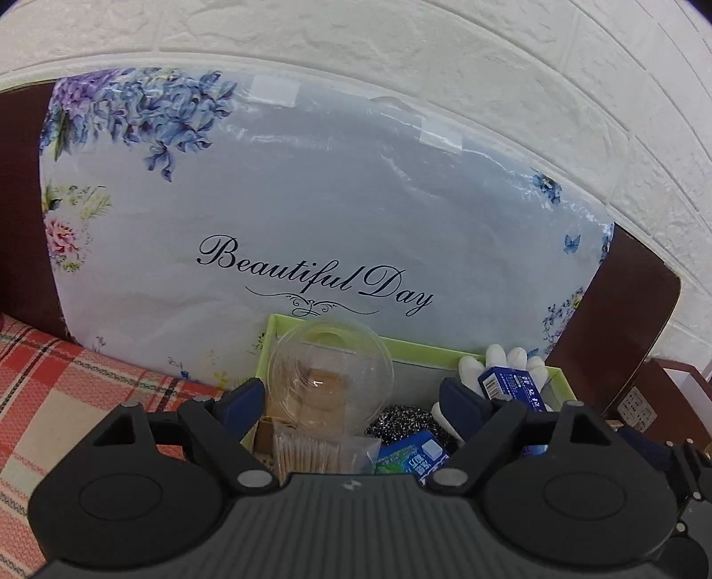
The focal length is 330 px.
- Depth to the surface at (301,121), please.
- The distance from the camera to the surface at (301,121) comes out to 17.5 cm.
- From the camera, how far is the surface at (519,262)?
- Relative to the camera, the surface at (519,262) sits at a depth of 23.3 cm.
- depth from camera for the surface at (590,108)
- The camera sees the surface at (590,108) at a depth of 18.5 cm.
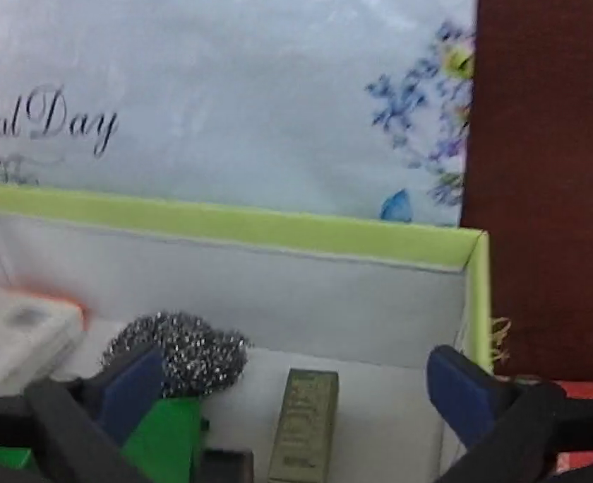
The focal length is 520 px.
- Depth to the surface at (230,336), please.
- The distance from the camera to the surface at (230,336) comes out to 23.6 cm.
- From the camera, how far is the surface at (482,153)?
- Relative to the camera, the surface at (482,153) sits at a depth of 20.5 cm.
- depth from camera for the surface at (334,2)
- The camera sees the surface at (334,2) at a depth of 18.5 cm.
